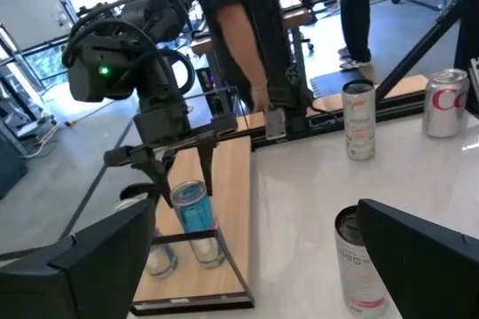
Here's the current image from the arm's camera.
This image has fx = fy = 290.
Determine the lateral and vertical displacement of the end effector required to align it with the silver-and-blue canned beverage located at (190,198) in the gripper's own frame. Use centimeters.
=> 6.2 cm to the left, 11.8 cm down
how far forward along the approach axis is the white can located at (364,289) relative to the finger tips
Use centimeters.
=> 16.2 cm
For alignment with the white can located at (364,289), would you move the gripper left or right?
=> Right
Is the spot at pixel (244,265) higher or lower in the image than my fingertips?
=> Lower
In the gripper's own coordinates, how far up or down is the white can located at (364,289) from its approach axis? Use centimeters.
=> 19.4 cm down
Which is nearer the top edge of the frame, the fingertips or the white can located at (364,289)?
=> The fingertips
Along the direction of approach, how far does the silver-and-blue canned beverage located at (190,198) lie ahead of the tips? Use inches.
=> 9.4 in
